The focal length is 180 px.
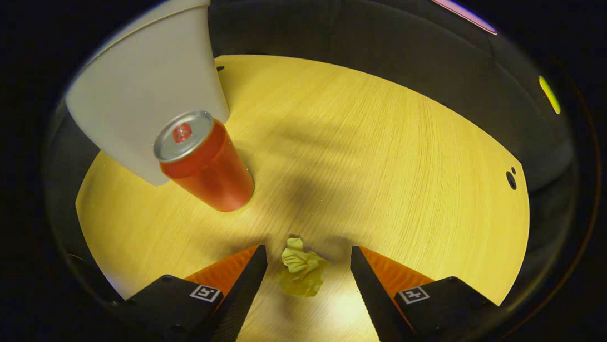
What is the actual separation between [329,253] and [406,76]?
473mm

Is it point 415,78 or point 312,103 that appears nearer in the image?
point 312,103

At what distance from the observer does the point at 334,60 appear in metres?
0.40

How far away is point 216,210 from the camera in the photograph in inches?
7.26

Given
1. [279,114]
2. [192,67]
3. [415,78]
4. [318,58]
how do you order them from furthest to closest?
[318,58] > [415,78] > [279,114] > [192,67]

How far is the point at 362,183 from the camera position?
20.1 centimetres

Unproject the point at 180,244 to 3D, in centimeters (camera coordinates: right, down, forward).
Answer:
(-15.0, 9.8, 16.0)

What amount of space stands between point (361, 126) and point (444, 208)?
0.591ft

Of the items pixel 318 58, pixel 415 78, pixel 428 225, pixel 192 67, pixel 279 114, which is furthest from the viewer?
pixel 318 58

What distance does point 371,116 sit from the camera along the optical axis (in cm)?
26.2

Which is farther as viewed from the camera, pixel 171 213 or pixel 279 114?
pixel 279 114

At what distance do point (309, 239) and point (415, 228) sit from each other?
4.99 inches

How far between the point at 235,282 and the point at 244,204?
11.1 cm

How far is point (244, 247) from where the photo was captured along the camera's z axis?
0.16 metres

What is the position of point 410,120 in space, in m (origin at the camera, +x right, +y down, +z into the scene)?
(0.187, -0.105, 0.262)

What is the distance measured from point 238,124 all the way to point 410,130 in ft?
0.90

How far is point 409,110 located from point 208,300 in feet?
1.27

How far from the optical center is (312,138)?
23.6 centimetres

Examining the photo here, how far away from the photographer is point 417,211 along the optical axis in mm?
179

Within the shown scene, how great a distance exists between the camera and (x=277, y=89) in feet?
0.99

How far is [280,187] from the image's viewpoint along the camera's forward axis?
19.8 cm

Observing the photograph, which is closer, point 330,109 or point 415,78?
point 330,109

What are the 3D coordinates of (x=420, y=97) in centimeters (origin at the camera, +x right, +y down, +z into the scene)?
(26.3, -19.5, 30.7)
